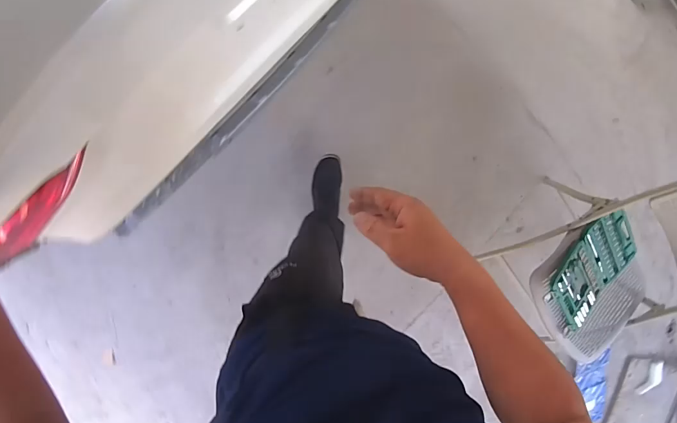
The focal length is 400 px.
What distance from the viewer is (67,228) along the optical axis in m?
0.518

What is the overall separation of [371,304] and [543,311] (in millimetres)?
598

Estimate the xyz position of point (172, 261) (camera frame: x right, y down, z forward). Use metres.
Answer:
(-0.602, 0.172, 1.331)

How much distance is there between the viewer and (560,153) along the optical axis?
4.909 feet

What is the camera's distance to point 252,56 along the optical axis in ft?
2.029

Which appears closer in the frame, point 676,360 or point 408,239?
point 408,239

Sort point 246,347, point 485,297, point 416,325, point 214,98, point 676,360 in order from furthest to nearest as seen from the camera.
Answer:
point 676,360, point 416,325, point 214,98, point 246,347, point 485,297

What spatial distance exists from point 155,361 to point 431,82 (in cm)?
154.0

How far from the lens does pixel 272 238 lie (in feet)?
4.671

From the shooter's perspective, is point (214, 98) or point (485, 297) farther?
point (214, 98)

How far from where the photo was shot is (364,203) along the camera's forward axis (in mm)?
487

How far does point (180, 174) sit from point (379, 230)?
0.610 m

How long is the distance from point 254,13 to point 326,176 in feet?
2.522

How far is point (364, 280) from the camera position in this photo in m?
1.344

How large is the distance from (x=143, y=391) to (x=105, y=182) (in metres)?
1.200

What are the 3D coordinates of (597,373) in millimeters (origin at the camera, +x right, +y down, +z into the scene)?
(1307, 822, 1566)

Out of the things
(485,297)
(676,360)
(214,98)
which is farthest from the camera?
(676,360)

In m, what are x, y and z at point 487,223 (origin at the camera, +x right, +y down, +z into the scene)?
(0.592, 0.046, 1.497)

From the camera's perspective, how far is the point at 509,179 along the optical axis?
1.488m

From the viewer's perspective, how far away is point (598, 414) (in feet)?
5.099

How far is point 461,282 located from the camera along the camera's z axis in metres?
0.406

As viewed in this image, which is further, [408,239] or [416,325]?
[416,325]

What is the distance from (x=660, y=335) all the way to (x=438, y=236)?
2.148 m
